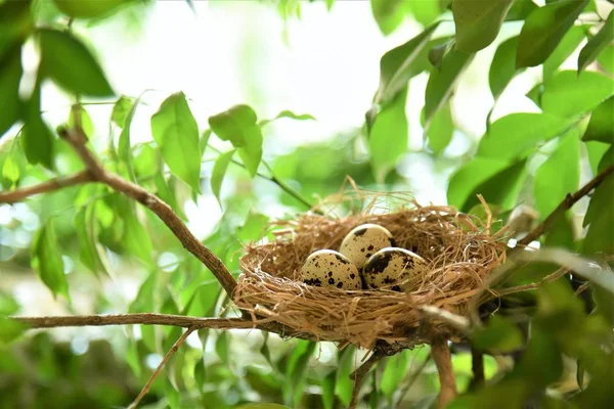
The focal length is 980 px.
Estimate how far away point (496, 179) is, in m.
0.64
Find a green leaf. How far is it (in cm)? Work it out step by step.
Location: (178, 139)
Opposite edges: (168, 97), (194, 190)
Apparent size = sqrt((194 - 168)^2 + (190 - 97)^2) = 97 px
Real size ≈ 5.3 cm
Depth = focal length * real size / apparent size = 980 * 5.3 / 97 = 53.5 cm
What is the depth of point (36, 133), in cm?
40.9
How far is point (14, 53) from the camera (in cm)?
40.5
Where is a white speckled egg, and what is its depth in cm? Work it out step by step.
Location: (331, 271)
Opposite edges: (303, 264), (361, 279)
Apparent size = sqrt((361 - 303)^2 + (279 - 264)^2) = 60 px
Real size ≈ 3.8 cm
Depth = focal length * real size / apparent size = 980 * 3.8 / 60 = 62.1 cm
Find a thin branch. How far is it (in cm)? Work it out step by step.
Location: (133, 321)
Opposite edges: (10, 317), (254, 323)
Apparent size = sqrt((254 - 10)^2 + (323 - 317)^2) = 244 px
Real size ≈ 12.1 cm
Depth = focal length * real size / apparent size = 980 * 12.1 / 244 = 48.6 cm
